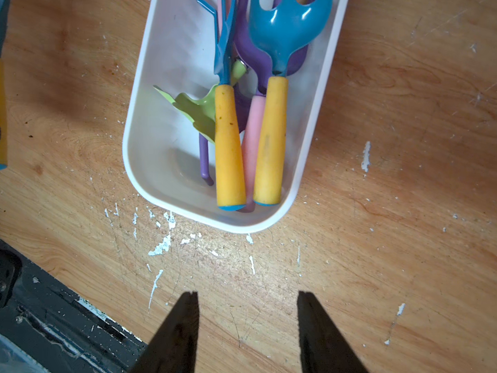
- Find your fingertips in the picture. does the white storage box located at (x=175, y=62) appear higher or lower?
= higher
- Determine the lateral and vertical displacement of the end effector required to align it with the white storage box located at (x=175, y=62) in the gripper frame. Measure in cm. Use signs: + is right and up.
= -8.4, 7.9
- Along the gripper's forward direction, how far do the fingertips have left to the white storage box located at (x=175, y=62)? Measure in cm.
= 20.4
